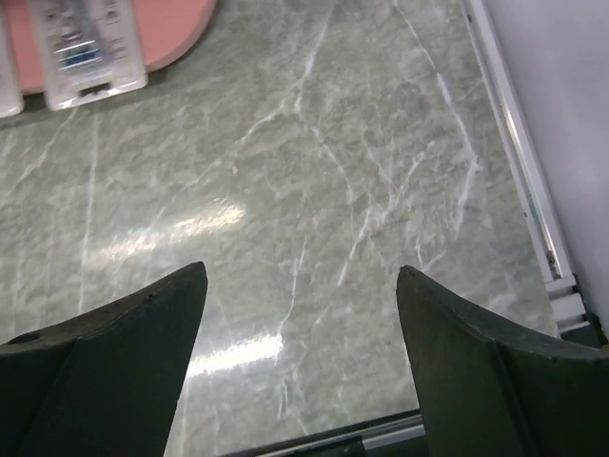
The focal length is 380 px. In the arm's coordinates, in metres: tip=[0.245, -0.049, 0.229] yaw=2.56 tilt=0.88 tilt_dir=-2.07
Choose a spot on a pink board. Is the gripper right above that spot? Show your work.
Pink board: pixel (169, 29)
Going straight down, the gripper lands at: (331, 244)
Gap right in the picture ≈ -0.155 m
Gap up in the picture ≈ 0.208 m
Picture right, in the arm's axes = (cos(yaw), sin(yaw)) = (cos(2.56), sin(2.56)) = (-0.836, 0.549)
Picture up, in the arm's axes = (-sin(yaw), cos(yaw)) = (-0.549, -0.836)
Move = gap right · picture right + gap up · picture up = -0.155 · (-0.836, 0.549) + 0.208 · (-0.549, -0.836) = (0.015, -0.259) m
Target = tip + move = (0.245, -0.049) + (0.015, -0.259) = (0.260, -0.308) m
Distance to move = √(0.015² + (-0.259)²) = 0.259 m
Lined up (within 0.02 m)? 0.259 ≥ 0.02, so no
